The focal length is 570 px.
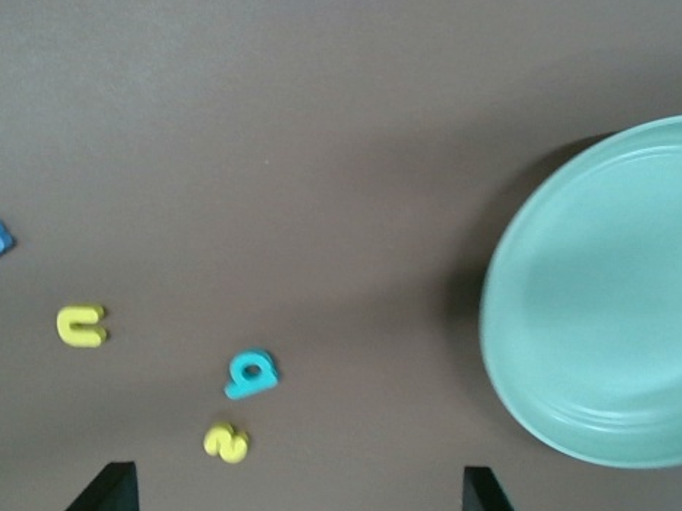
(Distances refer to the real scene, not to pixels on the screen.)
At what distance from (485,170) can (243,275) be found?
143mm

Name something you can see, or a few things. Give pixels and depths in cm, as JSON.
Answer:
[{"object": "green plate", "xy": [646, 286], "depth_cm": 31.2}]

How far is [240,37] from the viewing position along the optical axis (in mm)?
281

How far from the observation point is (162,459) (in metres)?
0.354

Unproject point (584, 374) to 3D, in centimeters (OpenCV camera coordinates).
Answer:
(14.3, 7.0, 32.7)

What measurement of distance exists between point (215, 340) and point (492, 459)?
0.616ft

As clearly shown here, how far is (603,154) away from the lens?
27.9 centimetres

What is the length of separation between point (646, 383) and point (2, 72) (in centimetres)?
39.2

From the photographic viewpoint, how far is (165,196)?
0.999 feet

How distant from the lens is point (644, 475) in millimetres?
354

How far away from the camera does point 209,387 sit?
33.8 cm

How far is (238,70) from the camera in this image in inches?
11.24

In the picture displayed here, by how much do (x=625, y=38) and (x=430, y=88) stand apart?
9.8 centimetres

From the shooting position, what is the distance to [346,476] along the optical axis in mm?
356

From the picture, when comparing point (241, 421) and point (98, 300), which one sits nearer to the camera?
point (98, 300)

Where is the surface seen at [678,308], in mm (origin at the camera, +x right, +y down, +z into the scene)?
(191, 30, 316)

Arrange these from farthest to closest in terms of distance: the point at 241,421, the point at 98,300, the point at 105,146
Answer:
the point at 241,421, the point at 98,300, the point at 105,146

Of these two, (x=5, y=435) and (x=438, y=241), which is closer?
(x=438, y=241)
